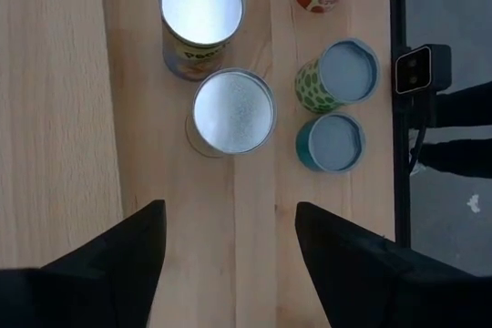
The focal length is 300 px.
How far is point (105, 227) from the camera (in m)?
0.17
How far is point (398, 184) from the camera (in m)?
0.35
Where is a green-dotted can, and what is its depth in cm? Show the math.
Location: (337, 77)
Endpoints: (327, 47), (346, 104)
Apparent size = √((346 - 327)² + (104 - 47)²) = 60 px
Physical size ≈ 5.8 cm
Depth = focal length · physical size / apparent size = 300 · 5.8 / 60 = 29.0 cm
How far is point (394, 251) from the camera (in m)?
0.07
